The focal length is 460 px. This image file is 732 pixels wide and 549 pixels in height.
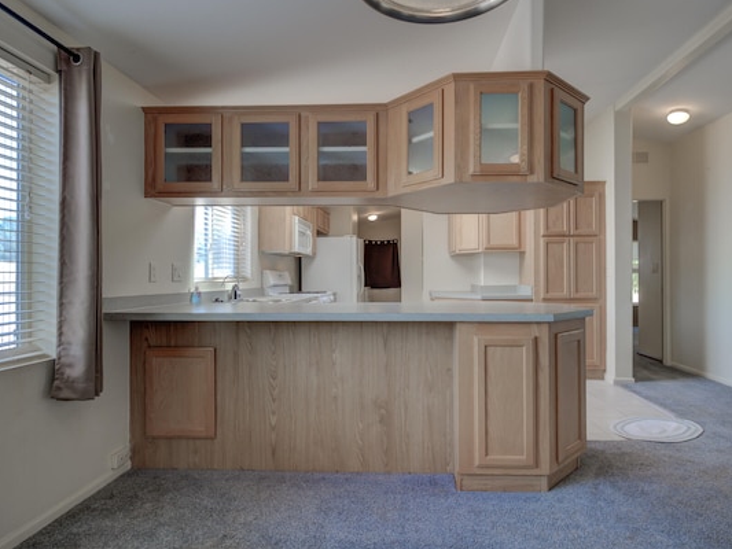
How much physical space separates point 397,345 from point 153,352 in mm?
1337

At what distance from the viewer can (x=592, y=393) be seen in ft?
13.5

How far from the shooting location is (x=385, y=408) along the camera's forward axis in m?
2.49

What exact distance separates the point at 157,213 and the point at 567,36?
111 inches

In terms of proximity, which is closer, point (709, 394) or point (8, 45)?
point (8, 45)

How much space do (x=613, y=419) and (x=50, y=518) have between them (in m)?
3.44

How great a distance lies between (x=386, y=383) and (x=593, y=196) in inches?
129

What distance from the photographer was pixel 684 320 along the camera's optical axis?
16.5 feet

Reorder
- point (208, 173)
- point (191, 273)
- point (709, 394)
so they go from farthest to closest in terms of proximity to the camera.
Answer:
1. point (709, 394)
2. point (191, 273)
3. point (208, 173)

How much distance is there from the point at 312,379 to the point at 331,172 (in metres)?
1.20

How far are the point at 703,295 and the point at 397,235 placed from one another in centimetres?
549

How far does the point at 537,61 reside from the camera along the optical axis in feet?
7.75

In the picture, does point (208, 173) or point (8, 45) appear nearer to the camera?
point (8, 45)

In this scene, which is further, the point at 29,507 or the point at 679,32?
the point at 679,32

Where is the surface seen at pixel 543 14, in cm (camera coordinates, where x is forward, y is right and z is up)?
(237, 92, 136)

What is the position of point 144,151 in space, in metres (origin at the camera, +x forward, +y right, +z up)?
(2.78, -1.30, 0.72)

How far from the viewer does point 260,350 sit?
2564 mm

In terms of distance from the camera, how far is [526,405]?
2.19 meters

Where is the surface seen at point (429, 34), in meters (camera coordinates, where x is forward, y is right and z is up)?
(2.57, 0.36, 1.34)

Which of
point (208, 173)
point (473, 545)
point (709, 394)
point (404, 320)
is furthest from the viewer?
point (709, 394)

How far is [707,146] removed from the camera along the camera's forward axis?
4628mm

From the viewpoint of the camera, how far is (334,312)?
2.31 metres

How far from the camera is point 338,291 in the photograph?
5.93 metres
